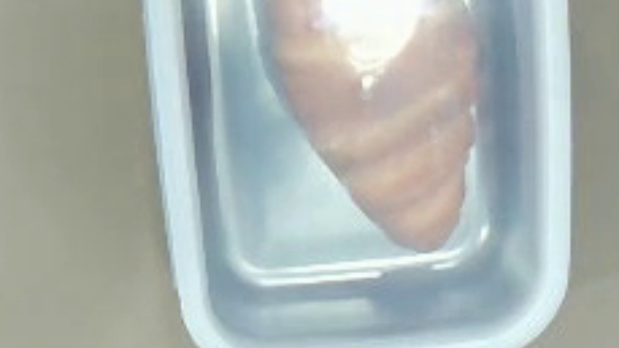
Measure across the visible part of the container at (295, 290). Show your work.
Real span ≈ 13.8 cm
Edges: (153, 97), (565, 67)
Span in the image = √((565 - 153)² + (97 - 67)²) = 413 px
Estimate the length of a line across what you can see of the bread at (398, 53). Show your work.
Real span ≈ 7.0 cm
Edges: (273, 69), (474, 44)
Span in the image = √((474 - 273)² + (69 - 44)²) = 203 px
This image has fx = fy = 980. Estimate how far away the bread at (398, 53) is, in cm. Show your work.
Distance from the camera = focal length · real span / span in the image = 980 · 7.0 / 203 = 33.8 cm
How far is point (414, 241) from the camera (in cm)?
35.2
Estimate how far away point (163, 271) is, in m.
0.389
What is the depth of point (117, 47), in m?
0.367
